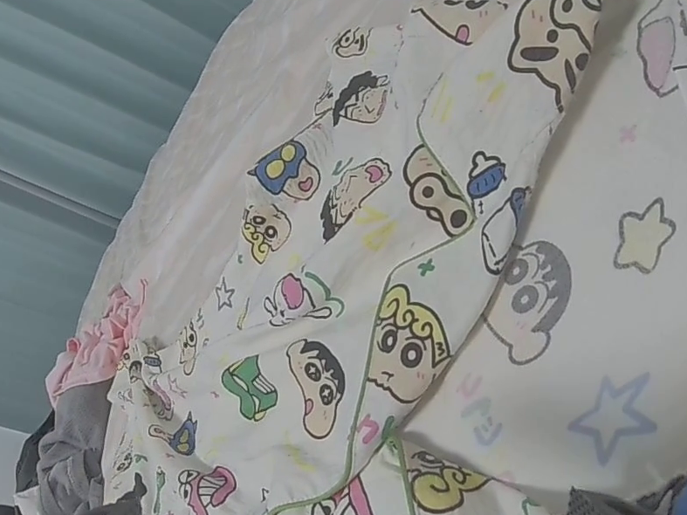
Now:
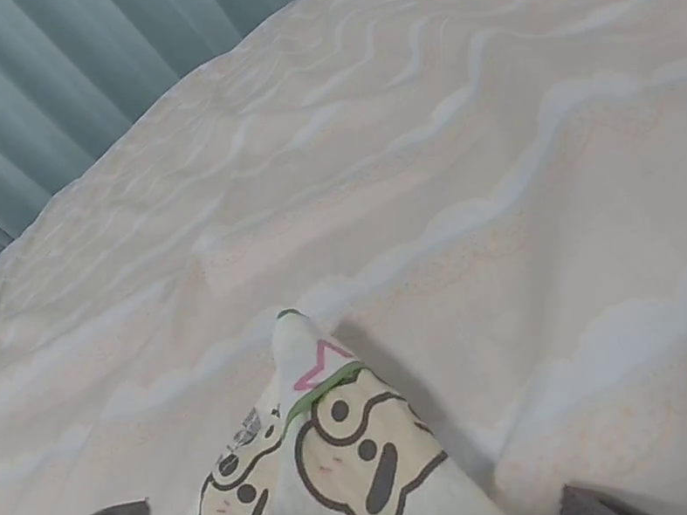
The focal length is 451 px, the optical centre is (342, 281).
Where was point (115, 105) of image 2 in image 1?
[167, 80]
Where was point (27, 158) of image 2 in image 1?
[108, 149]
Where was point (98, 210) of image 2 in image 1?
[199, 128]
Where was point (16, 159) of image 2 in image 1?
[100, 153]
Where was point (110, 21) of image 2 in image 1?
[142, 16]
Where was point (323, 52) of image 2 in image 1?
out of view
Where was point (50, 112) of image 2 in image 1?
[117, 105]
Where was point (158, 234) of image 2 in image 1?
[256, 92]
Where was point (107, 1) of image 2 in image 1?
[134, 1]
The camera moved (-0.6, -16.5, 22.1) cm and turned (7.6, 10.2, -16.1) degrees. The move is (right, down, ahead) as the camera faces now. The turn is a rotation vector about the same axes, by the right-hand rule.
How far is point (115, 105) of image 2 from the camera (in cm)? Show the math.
Same point in image 1: (167, 80)
Lens distortion: too large to triangulate
Depth ≈ 111.5 cm
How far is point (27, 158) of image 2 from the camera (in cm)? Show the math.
Same point in image 1: (108, 149)
Lens distortion: too large to triangulate
Depth ≈ 113.0 cm
